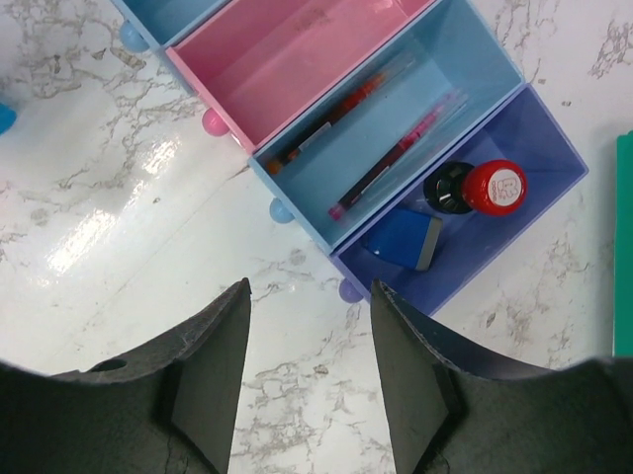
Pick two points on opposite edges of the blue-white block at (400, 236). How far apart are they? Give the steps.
Actual span ≈ 4.3 cm
Endpoints: (391, 264), (410, 209)
Span in the image = √((410 - 391)² + (264 - 209)²) = 58 px
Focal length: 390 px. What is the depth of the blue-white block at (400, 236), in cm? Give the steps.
Depth = focal length × actual span / span in the image = 390 × 4.3 / 58 = 28.9 cm
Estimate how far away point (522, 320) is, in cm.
33.3
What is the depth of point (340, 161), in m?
0.30
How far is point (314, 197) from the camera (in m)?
0.30
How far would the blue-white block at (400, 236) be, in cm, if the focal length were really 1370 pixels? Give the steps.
Depth = focal length × actual span / span in the image = 1370 × 4.3 / 58 = 101.6 cm
